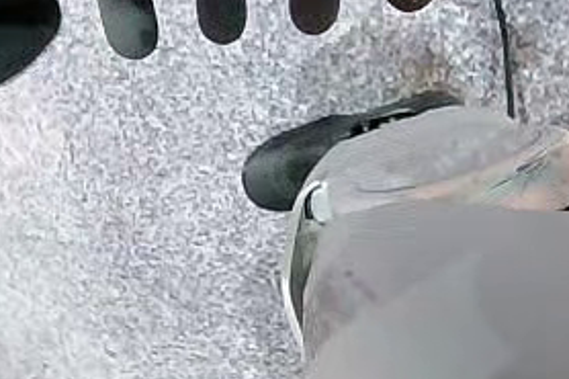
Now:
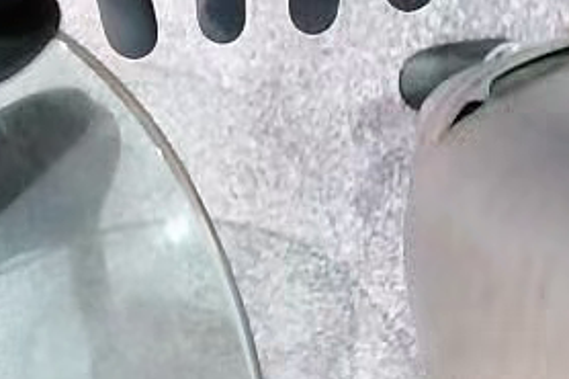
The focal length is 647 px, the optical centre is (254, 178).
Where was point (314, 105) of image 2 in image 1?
[168, 235]
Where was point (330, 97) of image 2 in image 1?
[182, 221]
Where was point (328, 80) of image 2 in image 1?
[175, 205]
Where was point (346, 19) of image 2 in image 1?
[174, 137]
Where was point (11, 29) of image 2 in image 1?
on the gripper
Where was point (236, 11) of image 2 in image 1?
on the gripper
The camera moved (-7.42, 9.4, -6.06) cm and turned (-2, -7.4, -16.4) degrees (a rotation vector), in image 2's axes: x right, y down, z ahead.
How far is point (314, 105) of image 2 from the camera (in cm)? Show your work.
Match in image 1: (168, 235)
Lens distortion: small
Without the rotation = (168, 235) rotated by (2, 7.4, 16.4) degrees = (242, 198)
Disparity in y = 198 − 105 = 93 px
Pixels from centre = 198 − 178 = 20 px
Depth = (focal length × move down − pixels from centre × move ahead) / disparity = (647 × 9.4 − 20 × (-6.06)) / 93 = (6081.8 − (-121.2)) / 93 = 6203 / 93 = 66.7 cm
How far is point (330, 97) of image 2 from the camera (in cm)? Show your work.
Match in image 1: (182, 221)
Lens distortion: small
Without the rotation = (182, 221) rotated by (2, 7.4, 16.4) degrees = (259, 188)
Disparity in y = 188 − 97 = 91 px
Pixels from centre = 188 − 178 = 10 px
Depth = (focal length × move down − pixels from centre × move ahead) / disparity = (647 × 9.4 − 10 × (-6.06)) / 91 = (6081.8 − (-60.6)) / 91 = 6142.4 / 91 = 67.5 cm
